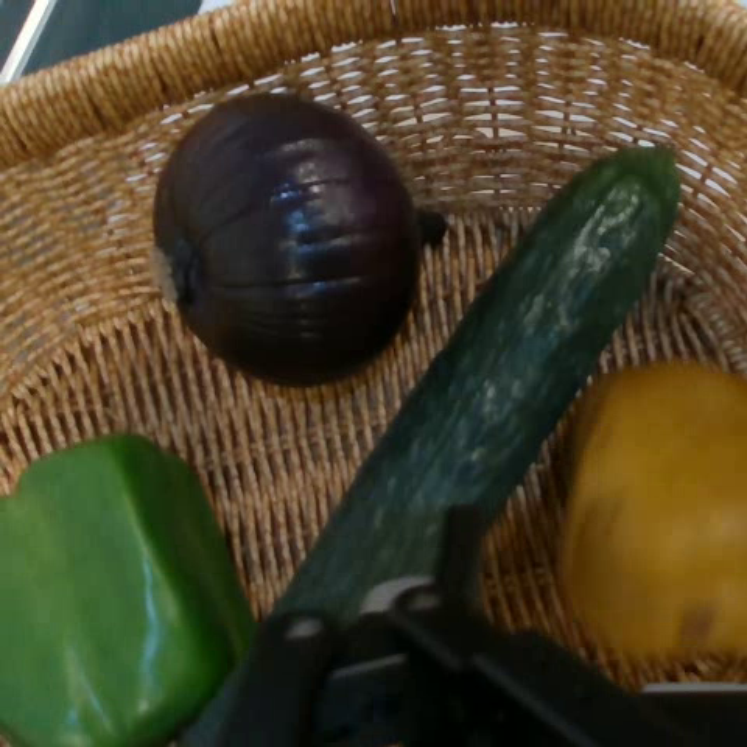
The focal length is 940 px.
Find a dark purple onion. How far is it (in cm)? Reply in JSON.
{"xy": [288, 235], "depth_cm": 24.0}
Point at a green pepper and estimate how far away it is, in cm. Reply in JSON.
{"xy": [111, 599], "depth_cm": 23.7}
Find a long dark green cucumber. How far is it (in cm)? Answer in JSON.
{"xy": [498, 374], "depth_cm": 25.2}
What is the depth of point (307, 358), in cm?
25.5
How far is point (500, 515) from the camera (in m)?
0.257
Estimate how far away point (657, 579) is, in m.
0.233
